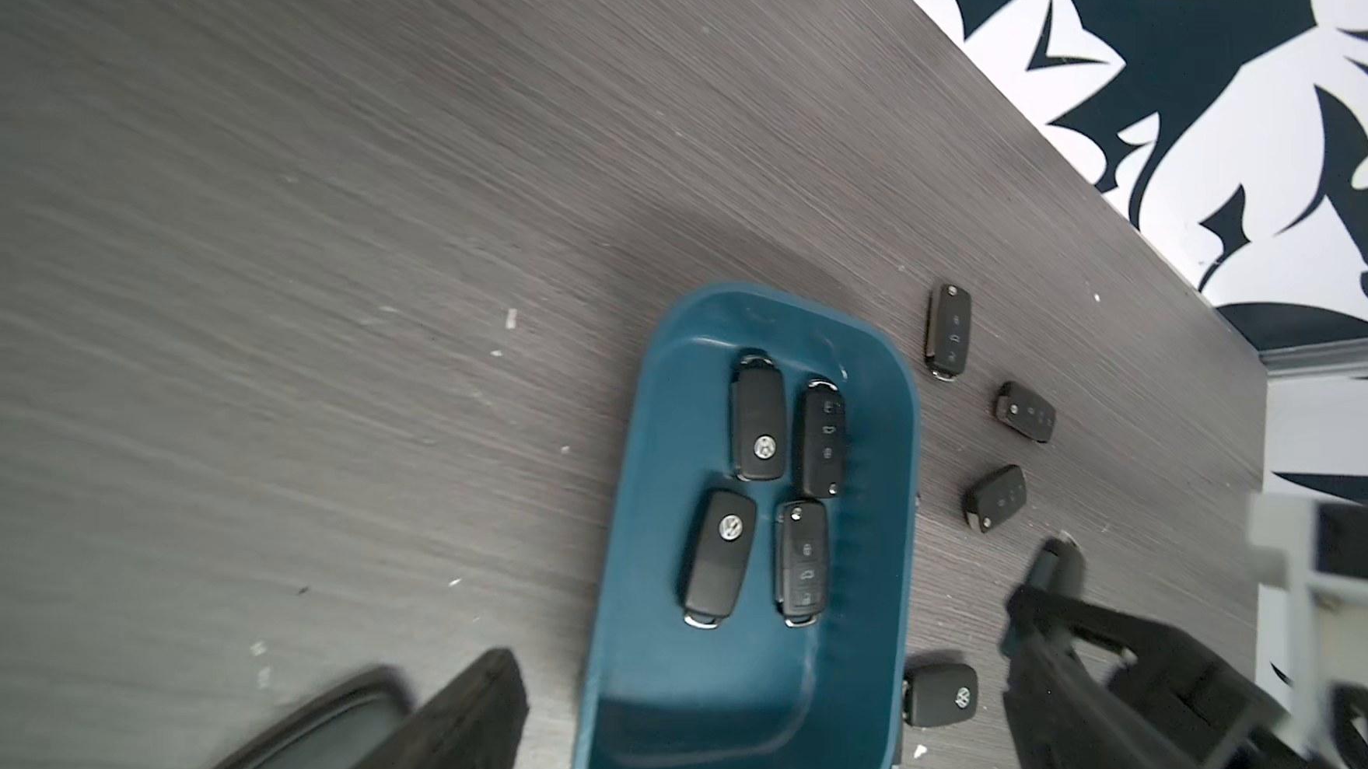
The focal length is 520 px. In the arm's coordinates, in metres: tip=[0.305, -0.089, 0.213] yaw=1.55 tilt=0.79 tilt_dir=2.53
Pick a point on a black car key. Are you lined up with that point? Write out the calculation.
Black car key: pixel (728, 515)
Where the gripper would land if it went straight down: (566, 550)
Gap right in the image ≈ 0.080 m
Gap up in the image ≈ 0.015 m
Image right, in the arm's axes = (cos(yaw), sin(yaw)) = (cos(1.55), sin(1.55)) = (0.021, 1.000)
Image up, in the arm's axes = (-sin(yaw), cos(yaw)) = (-1.000, 0.021)
Move = gap right × image right + gap up × image up = 0.080 × (0.021, 1.000) + 0.015 × (-1.000, 0.021) = (-0.013, 0.080) m
Target = tip + move = (0.305, -0.089) + (-0.013, 0.080) = (0.292, -0.009) m
Length of the move = √((-0.013)² + 0.080²) = 0.081 m
Lined up (within 0.02 m)? 0.081 ≥ 0.02, so no
